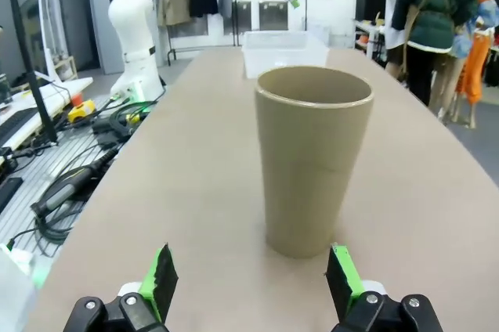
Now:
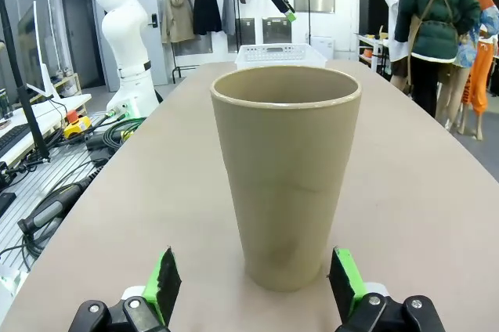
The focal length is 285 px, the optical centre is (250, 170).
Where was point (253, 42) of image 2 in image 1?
[249, 26]
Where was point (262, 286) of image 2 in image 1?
[281, 254]
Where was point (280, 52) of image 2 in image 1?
[282, 40]
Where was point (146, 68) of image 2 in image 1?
[151, 53]
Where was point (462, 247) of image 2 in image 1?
[450, 226]
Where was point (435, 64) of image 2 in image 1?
[431, 54]
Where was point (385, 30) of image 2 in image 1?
[382, 17]
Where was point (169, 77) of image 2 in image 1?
[164, 60]
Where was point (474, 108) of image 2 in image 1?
[468, 97]
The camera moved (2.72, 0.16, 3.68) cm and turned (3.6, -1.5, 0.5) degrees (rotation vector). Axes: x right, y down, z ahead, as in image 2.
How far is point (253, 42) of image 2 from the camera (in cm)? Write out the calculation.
Same point in image 1: (249, 26)
Lens distortion: too large to triangulate
Estimated depth: about 368.4 cm
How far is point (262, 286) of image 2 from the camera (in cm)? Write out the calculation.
Same point in image 1: (281, 254)
Lens distortion: too large to triangulate
Estimated depth: about 22.0 cm
